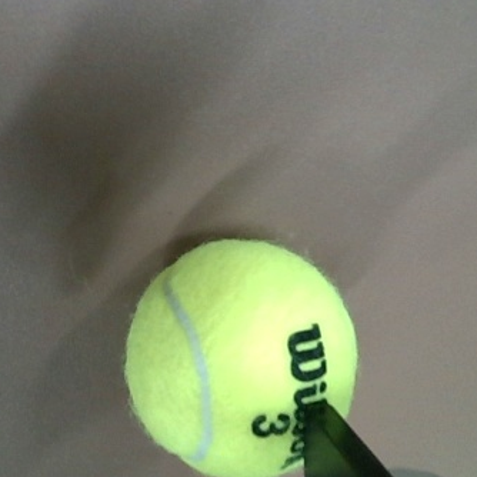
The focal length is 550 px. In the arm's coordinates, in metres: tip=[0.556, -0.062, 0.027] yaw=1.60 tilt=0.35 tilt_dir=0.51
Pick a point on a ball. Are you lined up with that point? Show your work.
Ball: pixel (240, 356)
Spot straight below the gripper: (145, 407)
Error right in the picture ≈ 0.022 m
Error up in the picture ≈ 0.034 m
Picture right, in the arm's axes = (cos(yaw), sin(yaw)) = (cos(1.60), sin(1.60)) = (-0.029, 1.000)
Picture up, in the arm's axes = (-sin(yaw), cos(yaw)) = (-1.000, -0.029)
Move = error right × picture right + error up × picture up = 0.022 × (-0.029, 1.000) + 0.034 × (-1.000, -0.029) = (-0.035, 0.021) m
New position = tip + move = (0.556, -0.062) + (-0.035, 0.021) = (0.521, -0.041) m
Distance to move = √((-0.035)² + 0.021²) = 0.041 m
Lined up (within 0.02 m)? 0.041 ≥ 0.02, so no
